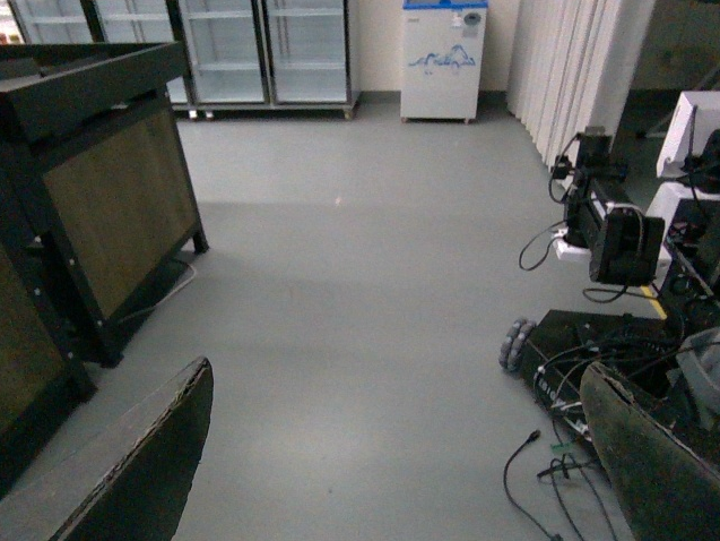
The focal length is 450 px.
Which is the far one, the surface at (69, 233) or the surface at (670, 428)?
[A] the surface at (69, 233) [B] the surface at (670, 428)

[A] the surface at (69, 233)

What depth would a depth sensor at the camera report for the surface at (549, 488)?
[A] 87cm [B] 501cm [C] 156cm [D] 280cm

[A] 87cm

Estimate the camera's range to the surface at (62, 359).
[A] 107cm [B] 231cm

[A] 107cm

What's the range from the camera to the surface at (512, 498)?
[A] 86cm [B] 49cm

[A] 86cm

